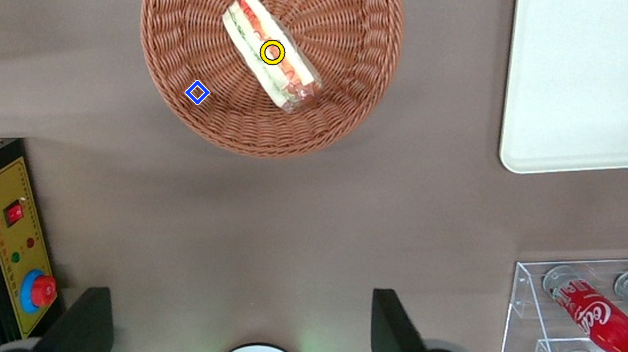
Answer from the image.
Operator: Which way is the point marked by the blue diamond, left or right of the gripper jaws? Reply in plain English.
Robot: Looks like left.
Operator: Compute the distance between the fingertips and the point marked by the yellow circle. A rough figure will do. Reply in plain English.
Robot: Roughly 33cm.
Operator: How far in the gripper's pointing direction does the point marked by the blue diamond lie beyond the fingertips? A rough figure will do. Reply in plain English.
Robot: It's 40cm.
